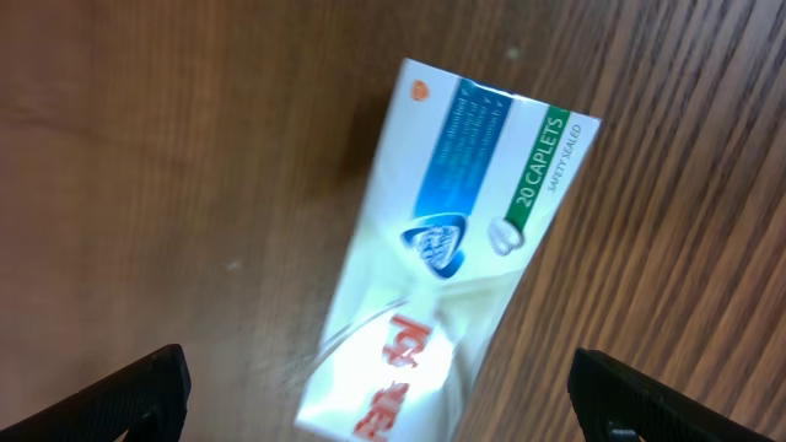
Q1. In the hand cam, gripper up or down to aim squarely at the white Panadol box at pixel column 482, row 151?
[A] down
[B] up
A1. B

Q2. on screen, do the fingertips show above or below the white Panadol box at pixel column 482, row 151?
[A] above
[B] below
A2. B

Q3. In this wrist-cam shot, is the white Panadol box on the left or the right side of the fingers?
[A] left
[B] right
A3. B

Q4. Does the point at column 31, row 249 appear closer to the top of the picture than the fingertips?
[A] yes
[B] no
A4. A

